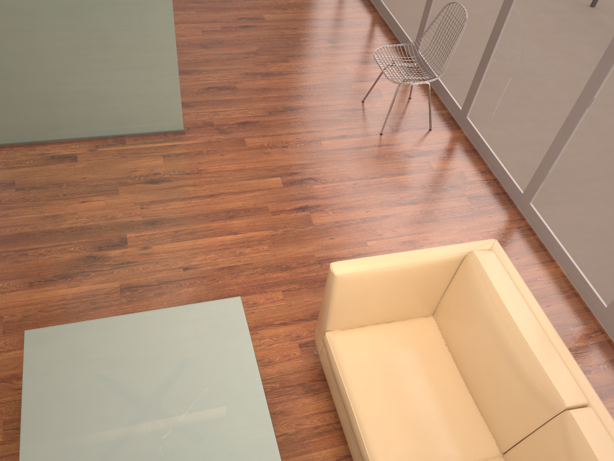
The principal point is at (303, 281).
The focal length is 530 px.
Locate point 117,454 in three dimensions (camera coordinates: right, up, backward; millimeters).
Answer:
(-694, -643, -1980)

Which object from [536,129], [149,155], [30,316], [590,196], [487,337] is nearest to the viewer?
[487,337]

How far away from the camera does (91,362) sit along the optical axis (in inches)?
86.4

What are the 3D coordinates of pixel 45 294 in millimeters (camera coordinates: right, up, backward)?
(-1479, -71, -3035)

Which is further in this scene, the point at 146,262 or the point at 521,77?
the point at 521,77

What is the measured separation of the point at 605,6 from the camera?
2938 mm

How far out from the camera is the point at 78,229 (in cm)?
335

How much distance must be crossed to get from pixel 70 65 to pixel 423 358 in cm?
287

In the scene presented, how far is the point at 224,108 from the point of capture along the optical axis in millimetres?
4290

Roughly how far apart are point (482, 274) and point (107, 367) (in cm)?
167

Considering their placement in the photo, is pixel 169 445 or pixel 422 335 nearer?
pixel 169 445

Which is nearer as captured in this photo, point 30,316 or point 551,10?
point 30,316

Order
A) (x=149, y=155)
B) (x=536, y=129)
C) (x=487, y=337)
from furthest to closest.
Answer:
(x=149, y=155) > (x=536, y=129) > (x=487, y=337)

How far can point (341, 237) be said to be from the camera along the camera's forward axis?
355cm

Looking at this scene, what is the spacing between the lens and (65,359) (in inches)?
86.3

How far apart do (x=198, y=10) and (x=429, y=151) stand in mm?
2801

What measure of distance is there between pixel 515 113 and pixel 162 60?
97.9 inches

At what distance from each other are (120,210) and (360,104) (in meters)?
2.24

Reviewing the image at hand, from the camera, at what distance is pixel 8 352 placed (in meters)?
2.79

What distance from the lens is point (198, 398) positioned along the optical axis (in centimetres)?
215

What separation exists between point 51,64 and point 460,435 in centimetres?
327

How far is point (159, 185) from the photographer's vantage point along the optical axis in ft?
12.1

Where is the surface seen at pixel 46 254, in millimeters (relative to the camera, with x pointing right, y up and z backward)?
(-1555, 164, -3207)
